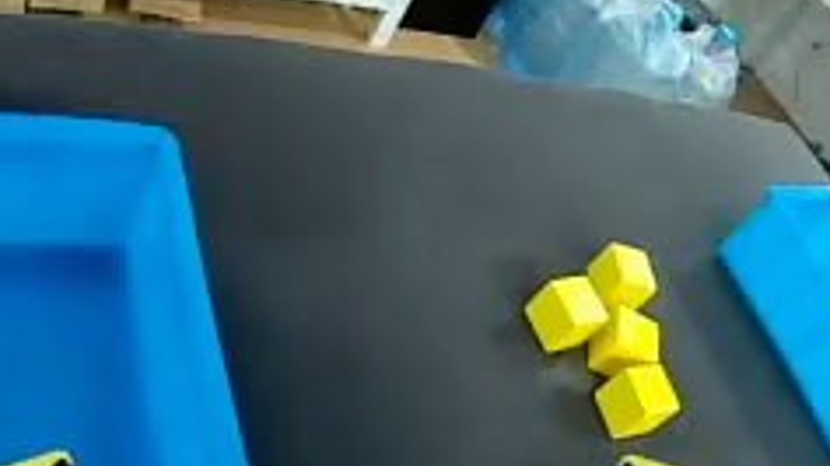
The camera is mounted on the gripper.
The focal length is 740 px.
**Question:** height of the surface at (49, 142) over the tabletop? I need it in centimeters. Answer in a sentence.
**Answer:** Its height is 6.3 centimeters.

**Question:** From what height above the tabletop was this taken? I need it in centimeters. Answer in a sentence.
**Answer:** It's 27.0 centimeters up.

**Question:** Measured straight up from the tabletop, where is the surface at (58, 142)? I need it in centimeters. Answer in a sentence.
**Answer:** It's 6.3 centimeters up.

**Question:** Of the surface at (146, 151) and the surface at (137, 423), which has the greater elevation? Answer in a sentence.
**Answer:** It's the surface at (146, 151).

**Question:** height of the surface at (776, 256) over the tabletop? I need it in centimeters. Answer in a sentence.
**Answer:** It's 4.8 centimeters up.

